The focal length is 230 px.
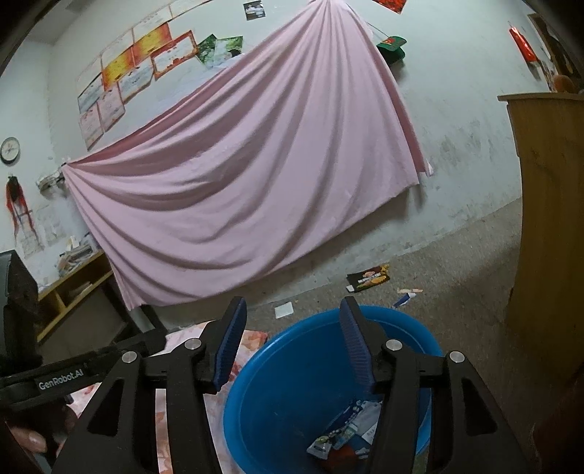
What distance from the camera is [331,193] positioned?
0.945 metres

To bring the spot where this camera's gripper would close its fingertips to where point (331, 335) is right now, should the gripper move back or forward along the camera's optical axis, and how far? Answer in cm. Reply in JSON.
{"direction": "forward", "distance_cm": 18.8}

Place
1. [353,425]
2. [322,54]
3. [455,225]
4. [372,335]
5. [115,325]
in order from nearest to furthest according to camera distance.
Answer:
[372,335], [353,425], [322,54], [455,225], [115,325]

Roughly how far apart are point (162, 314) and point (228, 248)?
0.765m

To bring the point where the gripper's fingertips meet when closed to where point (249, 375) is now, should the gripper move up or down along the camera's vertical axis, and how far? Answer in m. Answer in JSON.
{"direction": "down", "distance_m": 0.153}

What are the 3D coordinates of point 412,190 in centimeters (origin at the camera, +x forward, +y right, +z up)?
(100.3, 62.9, 27.1)

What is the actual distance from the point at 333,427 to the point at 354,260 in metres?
0.900

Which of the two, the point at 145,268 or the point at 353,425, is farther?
the point at 145,268

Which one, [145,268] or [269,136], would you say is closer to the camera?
[269,136]

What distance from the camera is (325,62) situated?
0.755 metres

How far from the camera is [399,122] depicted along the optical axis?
31.90 inches

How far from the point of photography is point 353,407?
0.353m

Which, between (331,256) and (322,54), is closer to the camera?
(322,54)

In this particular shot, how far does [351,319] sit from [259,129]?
95.7 cm

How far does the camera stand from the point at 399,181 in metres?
0.904

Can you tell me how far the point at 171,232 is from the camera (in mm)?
1007

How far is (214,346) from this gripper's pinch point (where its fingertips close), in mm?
62

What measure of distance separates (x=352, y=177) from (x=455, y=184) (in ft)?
2.176

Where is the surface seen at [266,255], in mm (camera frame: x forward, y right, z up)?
(1018, -104, -54)

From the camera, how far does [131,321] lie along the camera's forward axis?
1.297 m

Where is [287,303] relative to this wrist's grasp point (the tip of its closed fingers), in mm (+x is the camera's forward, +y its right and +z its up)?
(1044, -14, -285)

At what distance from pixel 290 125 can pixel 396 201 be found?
2.061 feet

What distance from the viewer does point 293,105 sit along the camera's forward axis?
0.842 m

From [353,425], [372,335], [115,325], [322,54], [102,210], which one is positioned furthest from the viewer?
[115,325]

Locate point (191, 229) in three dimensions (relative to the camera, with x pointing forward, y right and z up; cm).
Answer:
(101.1, -47.4, 6.7)

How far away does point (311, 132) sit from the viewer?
2.880 feet

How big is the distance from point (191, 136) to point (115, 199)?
57.7cm
